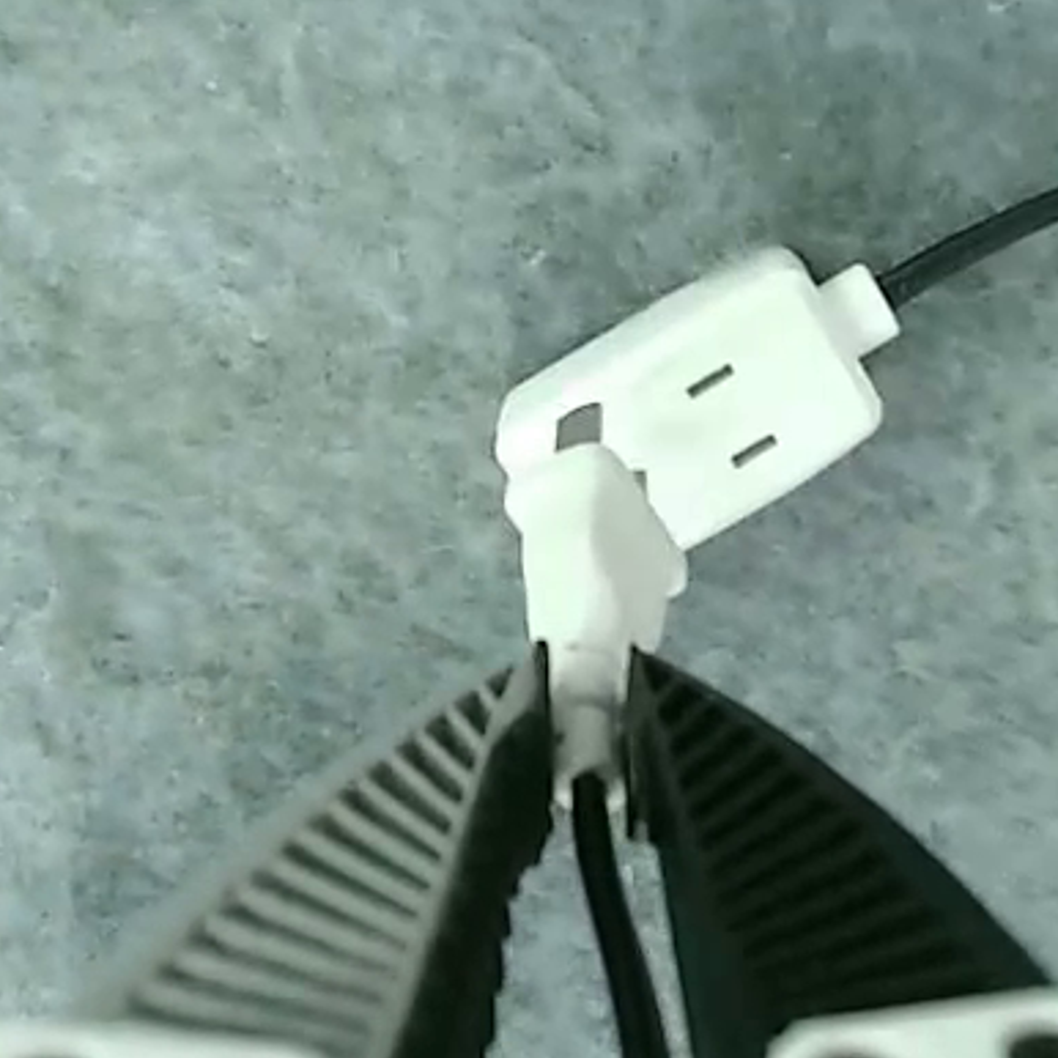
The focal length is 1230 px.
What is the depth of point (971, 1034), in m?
0.072
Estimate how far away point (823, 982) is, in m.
0.080
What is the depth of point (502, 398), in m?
0.189
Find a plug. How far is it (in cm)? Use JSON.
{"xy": [590, 546], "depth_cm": 13.6}
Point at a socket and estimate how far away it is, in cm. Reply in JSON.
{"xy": [697, 401], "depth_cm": 17.1}
